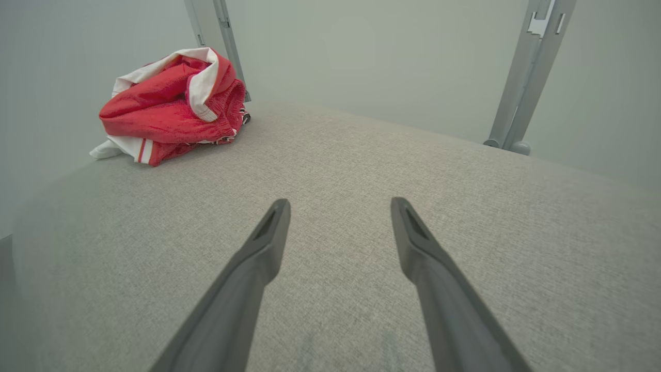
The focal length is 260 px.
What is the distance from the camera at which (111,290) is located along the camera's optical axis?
21.1 centimetres

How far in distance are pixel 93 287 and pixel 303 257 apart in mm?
192

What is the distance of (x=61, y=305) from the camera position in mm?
210

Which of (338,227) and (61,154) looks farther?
(61,154)

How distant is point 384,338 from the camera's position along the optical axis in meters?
0.15

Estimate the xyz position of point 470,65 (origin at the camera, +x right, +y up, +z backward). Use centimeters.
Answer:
(31.5, 26.8, -56.4)

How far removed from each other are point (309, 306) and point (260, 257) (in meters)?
0.11

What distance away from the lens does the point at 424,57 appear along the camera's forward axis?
614 mm

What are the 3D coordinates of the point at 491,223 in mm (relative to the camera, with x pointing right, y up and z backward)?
(138, -33, -216)

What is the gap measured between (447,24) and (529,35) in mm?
160

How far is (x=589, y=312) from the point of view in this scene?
0.500ft

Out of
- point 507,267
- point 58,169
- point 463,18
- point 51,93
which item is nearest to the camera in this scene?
point 507,267

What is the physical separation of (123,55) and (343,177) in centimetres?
89.1

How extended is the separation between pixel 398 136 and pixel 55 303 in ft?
1.38

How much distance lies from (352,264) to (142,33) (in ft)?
3.27

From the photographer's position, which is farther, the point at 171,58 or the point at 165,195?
the point at 171,58

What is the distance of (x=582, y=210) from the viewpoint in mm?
224

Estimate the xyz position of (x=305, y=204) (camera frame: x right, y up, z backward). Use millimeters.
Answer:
(-24, -20, -256)

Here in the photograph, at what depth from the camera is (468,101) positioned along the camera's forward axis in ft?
1.99

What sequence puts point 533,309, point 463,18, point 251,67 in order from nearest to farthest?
point 533,309
point 463,18
point 251,67

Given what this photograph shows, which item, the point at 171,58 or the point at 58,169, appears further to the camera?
the point at 58,169

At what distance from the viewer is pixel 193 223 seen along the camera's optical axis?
25.4 centimetres

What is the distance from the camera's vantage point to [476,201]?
0.24 m
